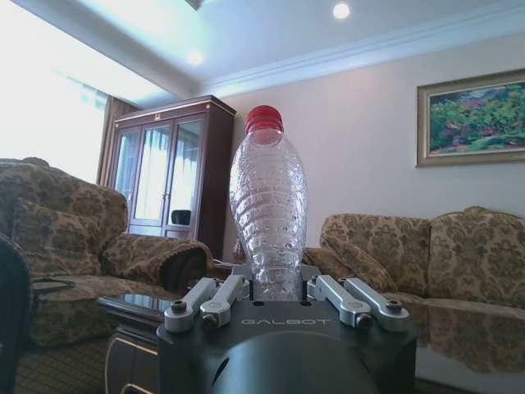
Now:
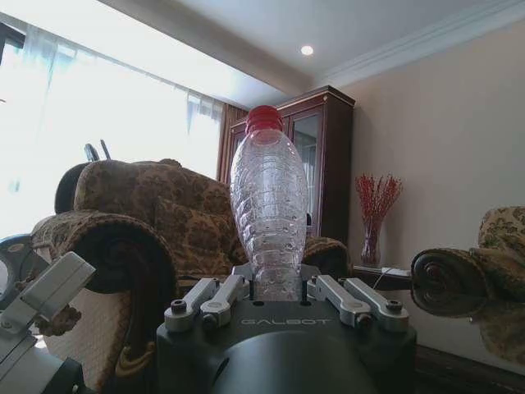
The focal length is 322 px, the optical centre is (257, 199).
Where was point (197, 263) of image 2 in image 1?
[60, 265]
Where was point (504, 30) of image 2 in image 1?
[348, 73]
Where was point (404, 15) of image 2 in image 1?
[278, 44]
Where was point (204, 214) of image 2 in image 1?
[72, 216]
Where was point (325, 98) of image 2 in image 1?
[207, 106]
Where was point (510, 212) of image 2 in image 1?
[341, 218]
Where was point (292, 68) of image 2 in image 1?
[180, 72]
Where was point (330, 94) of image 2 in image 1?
[212, 103]
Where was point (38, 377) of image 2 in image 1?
out of view
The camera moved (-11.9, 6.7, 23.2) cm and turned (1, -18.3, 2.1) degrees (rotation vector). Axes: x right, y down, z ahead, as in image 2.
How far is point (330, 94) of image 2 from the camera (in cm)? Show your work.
Same point in image 1: (212, 103)
Lens distortion: small
Without the rotation = (212, 103) rotated by (-1, 18.3, -2.1) degrees = (312, 108)
Shift in x = 312 - 330 = -18 px
Pixels from centre = 312 - 257 = 55 px
Depth = (focal length * move right - pixels from centre * move ahead) / shift = (322 * (-11.9) - 55 * 23.2) / (-18) = (-3831.8 - 1276) / (-18) = -5107.8 / (-18) = 283.8 cm
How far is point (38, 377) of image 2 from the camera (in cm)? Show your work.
Same point in image 1: out of view, so can't triangulate
Depth: about 19.0 cm
